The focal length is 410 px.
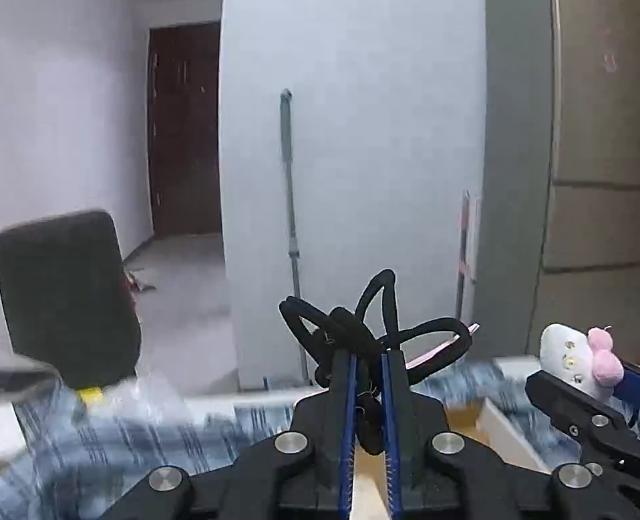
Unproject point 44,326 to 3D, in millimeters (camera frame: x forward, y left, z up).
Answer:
(876, 717, -169)

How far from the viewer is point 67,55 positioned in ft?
6.915

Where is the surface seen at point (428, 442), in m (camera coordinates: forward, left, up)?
(0.080, -0.023, -0.040)

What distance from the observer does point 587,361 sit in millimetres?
150

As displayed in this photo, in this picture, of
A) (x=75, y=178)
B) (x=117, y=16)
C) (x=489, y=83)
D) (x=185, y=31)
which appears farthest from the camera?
(x=185, y=31)

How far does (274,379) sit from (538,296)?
1066mm

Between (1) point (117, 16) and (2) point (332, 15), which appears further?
(1) point (117, 16)

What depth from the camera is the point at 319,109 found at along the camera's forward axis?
133.8cm

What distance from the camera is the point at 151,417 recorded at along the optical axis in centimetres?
38.8

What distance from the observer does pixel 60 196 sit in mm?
2246

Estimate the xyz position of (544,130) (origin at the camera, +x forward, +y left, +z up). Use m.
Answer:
(0.965, -0.609, 0.361)

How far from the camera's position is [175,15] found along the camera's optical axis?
135.37 inches

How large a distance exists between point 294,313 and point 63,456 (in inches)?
11.68

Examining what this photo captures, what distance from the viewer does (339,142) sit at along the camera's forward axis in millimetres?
1374

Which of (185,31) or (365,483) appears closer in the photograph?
(365,483)

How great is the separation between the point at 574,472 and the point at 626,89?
49.50 inches

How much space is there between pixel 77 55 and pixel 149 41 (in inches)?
59.43

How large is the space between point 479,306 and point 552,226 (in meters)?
0.593

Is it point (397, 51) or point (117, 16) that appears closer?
point (397, 51)

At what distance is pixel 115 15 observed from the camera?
2704 mm

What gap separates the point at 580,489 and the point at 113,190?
357.6cm

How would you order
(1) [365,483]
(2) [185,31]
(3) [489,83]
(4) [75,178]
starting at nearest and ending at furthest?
1. (1) [365,483]
2. (3) [489,83]
3. (4) [75,178]
4. (2) [185,31]

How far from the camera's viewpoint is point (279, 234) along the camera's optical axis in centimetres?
145.2
